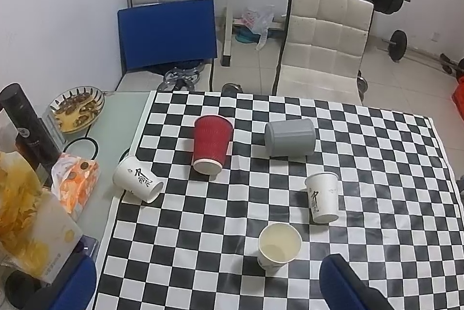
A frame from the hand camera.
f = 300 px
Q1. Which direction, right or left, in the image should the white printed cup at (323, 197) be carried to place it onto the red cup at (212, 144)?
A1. left

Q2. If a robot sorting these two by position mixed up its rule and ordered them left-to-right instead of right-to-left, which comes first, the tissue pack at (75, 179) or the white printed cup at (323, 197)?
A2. the tissue pack

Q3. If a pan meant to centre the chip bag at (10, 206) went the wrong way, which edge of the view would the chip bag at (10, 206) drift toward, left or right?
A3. left

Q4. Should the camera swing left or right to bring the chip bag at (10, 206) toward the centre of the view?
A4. left

